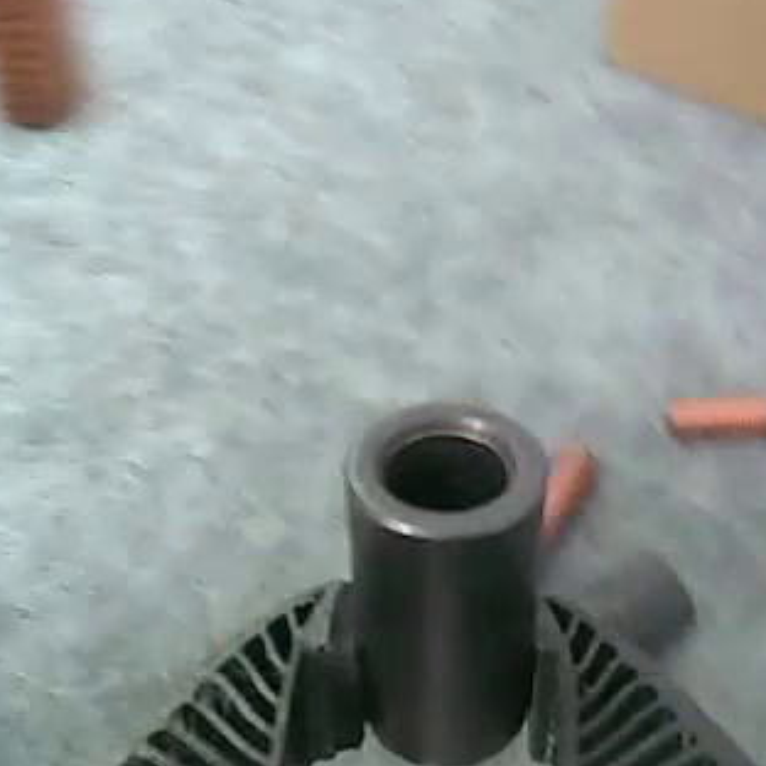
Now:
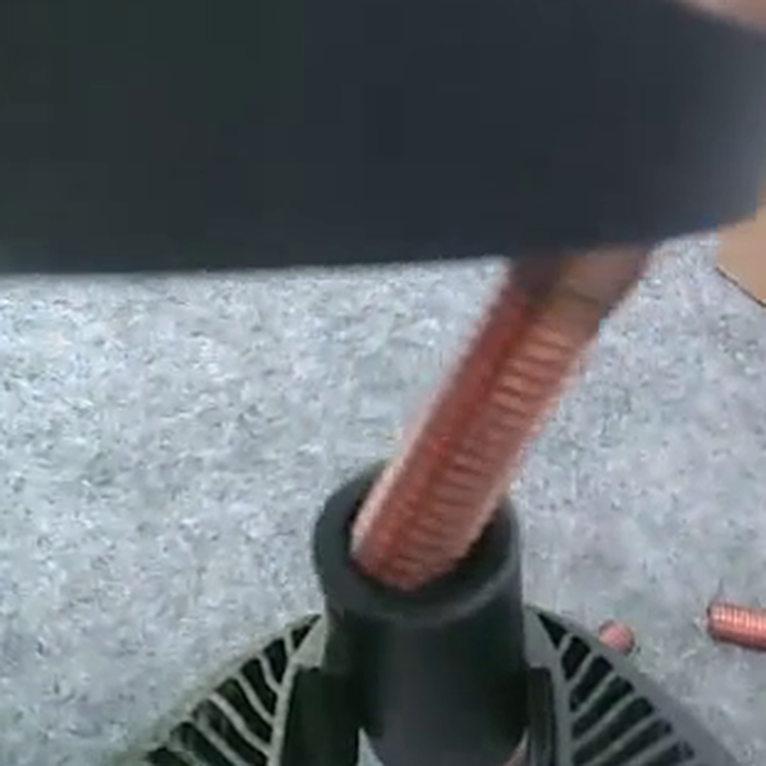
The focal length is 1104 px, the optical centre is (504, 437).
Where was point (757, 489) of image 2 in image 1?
[691, 276]
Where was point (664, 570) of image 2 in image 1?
[613, 382]
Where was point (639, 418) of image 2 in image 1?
[558, 236]
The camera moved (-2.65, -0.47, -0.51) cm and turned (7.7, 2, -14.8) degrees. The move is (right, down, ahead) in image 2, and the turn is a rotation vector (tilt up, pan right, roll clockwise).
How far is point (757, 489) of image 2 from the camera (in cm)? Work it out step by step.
Same point in image 1: (691, 276)
Lens distortion: small
Without the rotation = (691, 276) rotated by (-7.7, -2, 14.8) degrees = (666, 472)
Parallax in x = 666 − 757 = -91 px
Pixels from centre = 666 − 504 = 162 px
Depth = (focal length × move right − pixels from centre × move ahead) ÷ parallax = (1104 × (-2.65) − 162 × (-0.51)) ÷ (-91) = (-2925.6 − (-82.62)) ÷ (-91) = -2842.98 ÷ (-91) = 31.2 cm
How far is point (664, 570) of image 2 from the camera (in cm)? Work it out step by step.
Same point in image 1: (613, 382)
Lens distortion: small
Without the rotation = (613, 382) rotated by (-7.7, -2, 14.8) degrees = (566, 554)
Parallax in x = 566 − 664 = -98 px
Pixels from centre = 566 − 504 = 62 px
Depth = (focal length × move right − pixels from centre × move ahead) ÷ parallax = (1104 × (-2.65) − 62 × (-0.51)) ÷ (-98) = (-2925.6 − (-31.62)) ÷ (-98) = -2893.98 ÷ (-98) = 29.5 cm
